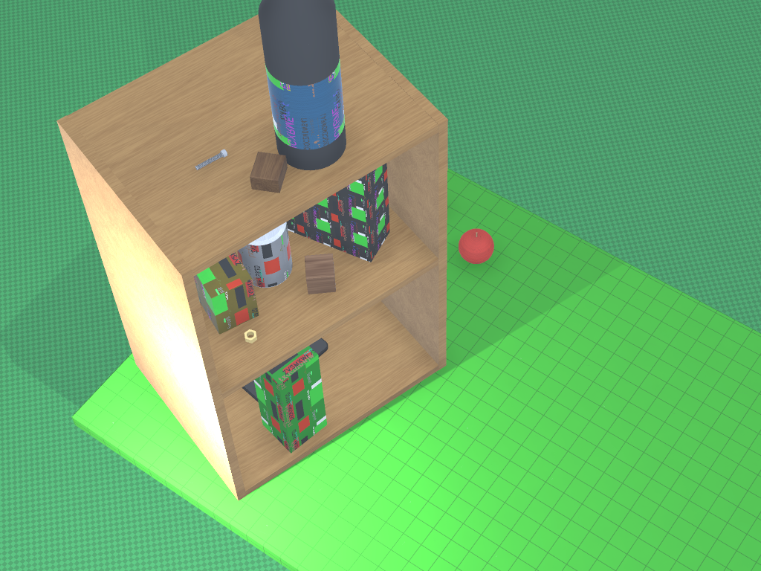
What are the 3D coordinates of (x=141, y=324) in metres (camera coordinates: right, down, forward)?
(-0.349, 0.057, 2.138)

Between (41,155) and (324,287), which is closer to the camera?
(324,287)

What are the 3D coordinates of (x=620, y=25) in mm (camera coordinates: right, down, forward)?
(617, -666, 3752)

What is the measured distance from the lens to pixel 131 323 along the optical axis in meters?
2.202

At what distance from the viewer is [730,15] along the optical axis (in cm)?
375.9

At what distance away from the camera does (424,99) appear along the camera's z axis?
6.173 feet

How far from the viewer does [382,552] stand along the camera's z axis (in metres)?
2.174

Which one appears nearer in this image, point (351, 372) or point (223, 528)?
point (351, 372)

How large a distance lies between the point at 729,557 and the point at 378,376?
0.603 metres

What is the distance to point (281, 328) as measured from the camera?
2039mm

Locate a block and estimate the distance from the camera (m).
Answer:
[268, 172], 1.789 m

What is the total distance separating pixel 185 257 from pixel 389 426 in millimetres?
648

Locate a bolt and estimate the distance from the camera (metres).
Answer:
(210, 160), 1.828 metres

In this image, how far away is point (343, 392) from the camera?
7.598 ft

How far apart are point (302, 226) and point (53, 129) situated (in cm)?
168.6

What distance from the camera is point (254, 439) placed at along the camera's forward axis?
89.50 inches

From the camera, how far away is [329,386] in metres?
2.322

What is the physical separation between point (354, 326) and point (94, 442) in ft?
3.142

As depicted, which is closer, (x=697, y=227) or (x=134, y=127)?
(x=134, y=127)
